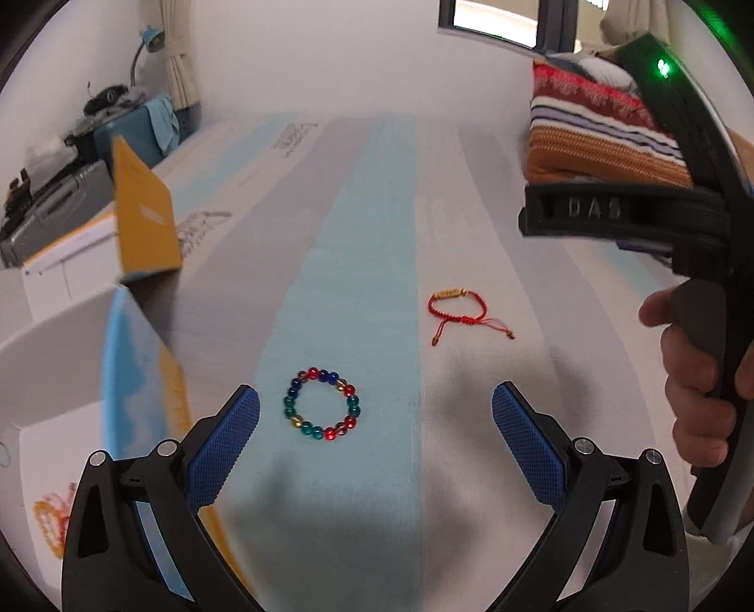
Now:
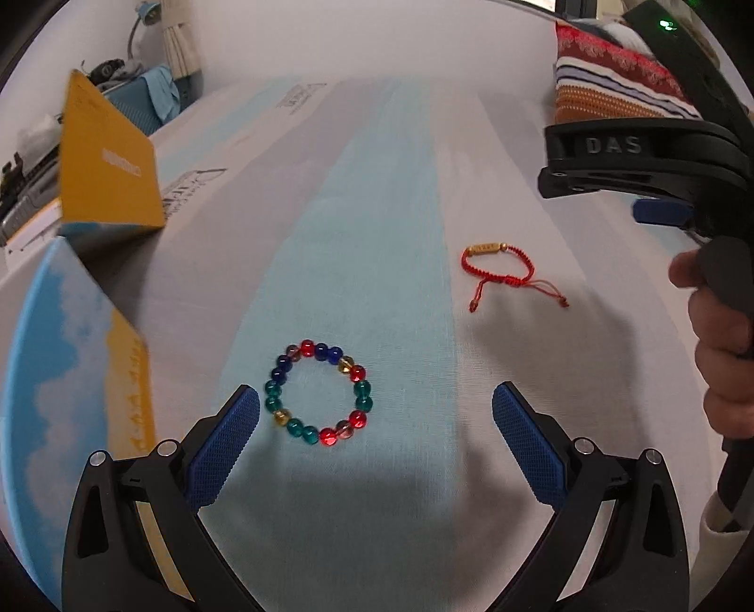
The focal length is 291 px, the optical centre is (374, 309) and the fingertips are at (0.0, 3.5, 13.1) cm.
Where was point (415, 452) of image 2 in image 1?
[392, 453]
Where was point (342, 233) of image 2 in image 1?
[336, 280]
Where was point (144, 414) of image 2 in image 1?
[186, 423]
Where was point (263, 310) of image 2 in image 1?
[277, 344]
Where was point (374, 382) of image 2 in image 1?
[361, 396]
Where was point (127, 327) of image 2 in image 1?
[169, 355]
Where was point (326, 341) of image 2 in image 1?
[326, 368]
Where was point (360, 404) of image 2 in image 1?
[351, 411]
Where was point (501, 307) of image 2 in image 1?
[458, 341]
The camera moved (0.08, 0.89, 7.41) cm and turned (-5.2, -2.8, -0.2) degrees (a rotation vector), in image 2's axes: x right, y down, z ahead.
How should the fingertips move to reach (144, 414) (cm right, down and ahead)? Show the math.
Match in image 1: (186, 423)
Lens distortion: too large to triangulate
Estimated depth ≈ 13.5 cm
Right of the camera ≈ -15.0 cm
Down from the camera ≈ 6.9 cm
Offset = (right, down, depth) - fingertips = (-15.0, 6.9, 13.5) - (0.0, 3.5, 13.1) = (-15.0, 3.4, 0.4) cm
Is that point where the fingertips would close? no
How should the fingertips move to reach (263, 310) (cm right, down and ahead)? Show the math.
Match in image 1: (277, 344)
Lens distortion: small
Without the rotation = (277, 344) rotated by (5.2, 2.8, 0.2) degrees = (293, 317)
Shift in x = 293 - 263 = 30 px
Pixels from centre = 293 - 374 = -81 px
Depth = (focal length × move right - pixels from centre × move ahead) / shift = (291 × 0.08 - (-81) × 7.41) / 30 = (23.28 - (-600.21)) / 30 = 623.49 / 30 = 20.8 cm
Right of the camera ≈ -8.4 cm
Down from the camera ≈ 0.1 cm
Offset = (right, down, depth) - fingertips = (-8.4, 0.1, 20.8) - (0.0, 3.5, 13.1) = (-8.4, -3.4, 7.7) cm
Is that point where the fingertips would close? no
